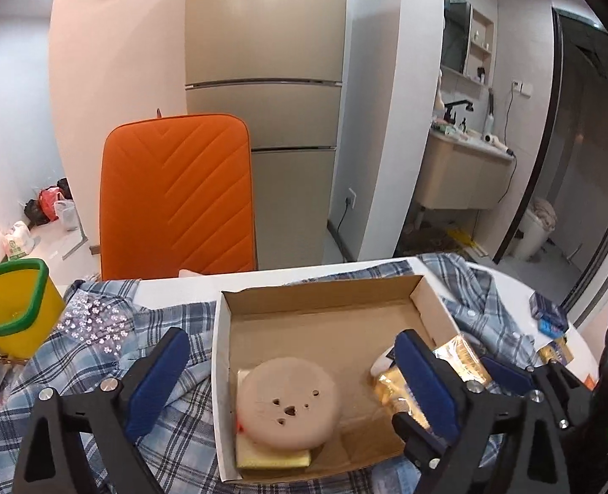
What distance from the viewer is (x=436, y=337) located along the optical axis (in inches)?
10.21

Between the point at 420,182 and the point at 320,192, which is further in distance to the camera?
the point at 420,182

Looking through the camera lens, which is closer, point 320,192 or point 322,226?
point 320,192

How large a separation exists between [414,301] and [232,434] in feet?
0.84

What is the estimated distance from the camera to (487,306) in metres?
0.30

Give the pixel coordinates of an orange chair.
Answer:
[177, 195]

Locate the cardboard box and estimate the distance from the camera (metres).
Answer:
[325,303], 0.285 metres

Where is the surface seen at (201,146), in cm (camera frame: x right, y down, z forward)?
(-18.0, -18.1, 41.3)

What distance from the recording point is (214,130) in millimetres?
404

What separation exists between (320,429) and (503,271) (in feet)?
6.91

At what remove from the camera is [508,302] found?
32.8 cm

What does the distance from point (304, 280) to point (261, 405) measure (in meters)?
0.17

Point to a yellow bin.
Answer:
[13,305]

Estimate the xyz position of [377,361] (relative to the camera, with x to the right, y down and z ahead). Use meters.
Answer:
(0.073, 0.110, 0.227)

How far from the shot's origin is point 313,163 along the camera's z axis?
3.014 feet

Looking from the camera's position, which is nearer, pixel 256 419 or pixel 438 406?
pixel 438 406

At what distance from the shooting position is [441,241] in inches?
70.23

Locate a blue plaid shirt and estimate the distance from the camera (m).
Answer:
(93, 381), 0.159 m

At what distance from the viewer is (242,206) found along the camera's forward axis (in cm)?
44.7

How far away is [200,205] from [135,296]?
0.23 m

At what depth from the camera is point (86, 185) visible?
1.11m
